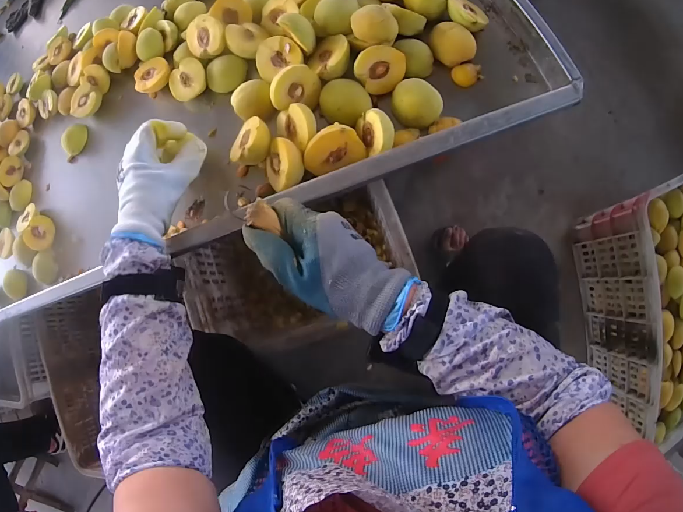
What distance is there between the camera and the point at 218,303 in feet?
2.003

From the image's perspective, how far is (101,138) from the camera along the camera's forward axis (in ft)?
1.429

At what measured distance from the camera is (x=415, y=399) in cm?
36.2

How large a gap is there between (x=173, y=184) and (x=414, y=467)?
13.21 inches

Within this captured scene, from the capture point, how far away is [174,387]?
28.0 centimetres

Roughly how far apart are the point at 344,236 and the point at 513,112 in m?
0.232

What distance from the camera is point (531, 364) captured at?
0.871 feet

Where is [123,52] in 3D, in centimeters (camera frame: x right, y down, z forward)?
(-30.9, -30.3, 39.4)

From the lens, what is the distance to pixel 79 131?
0.425 m

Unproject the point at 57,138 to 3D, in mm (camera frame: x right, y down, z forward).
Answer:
(-481, -201, 451)

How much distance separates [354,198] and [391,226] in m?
0.168

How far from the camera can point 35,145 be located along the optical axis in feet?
1.509

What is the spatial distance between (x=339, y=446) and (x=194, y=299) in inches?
14.46

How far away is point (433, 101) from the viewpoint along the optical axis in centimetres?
37.5

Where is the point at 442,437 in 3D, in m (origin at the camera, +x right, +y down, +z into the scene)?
(0.083, 0.137, 0.241)

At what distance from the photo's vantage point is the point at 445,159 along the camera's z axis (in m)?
0.719

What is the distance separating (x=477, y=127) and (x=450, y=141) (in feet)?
0.123
